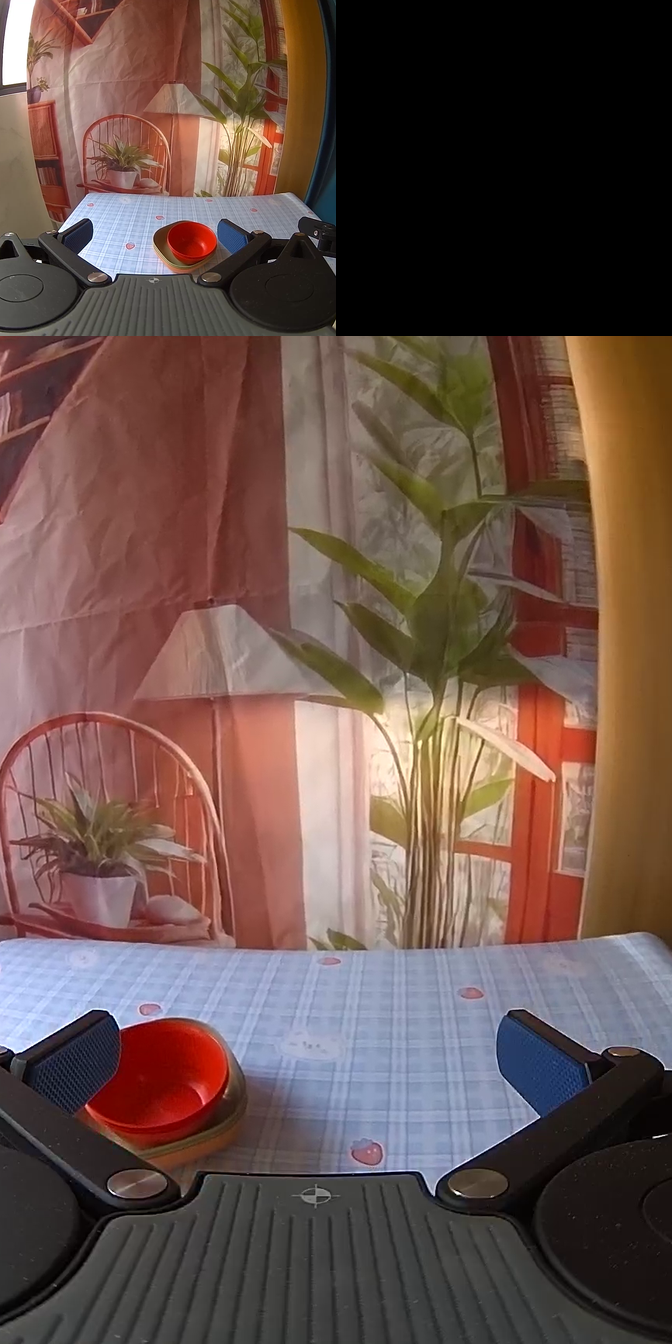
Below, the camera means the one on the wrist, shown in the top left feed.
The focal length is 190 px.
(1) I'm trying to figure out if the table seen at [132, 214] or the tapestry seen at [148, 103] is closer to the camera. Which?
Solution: the table
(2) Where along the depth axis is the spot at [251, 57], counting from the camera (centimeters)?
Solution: 61.7 cm
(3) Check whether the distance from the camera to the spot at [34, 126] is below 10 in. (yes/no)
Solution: no
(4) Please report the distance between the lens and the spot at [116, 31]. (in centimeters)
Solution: 60.8 cm
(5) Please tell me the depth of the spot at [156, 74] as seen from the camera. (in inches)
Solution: 26.4 in
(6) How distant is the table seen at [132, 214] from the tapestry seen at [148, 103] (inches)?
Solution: 16.3 in
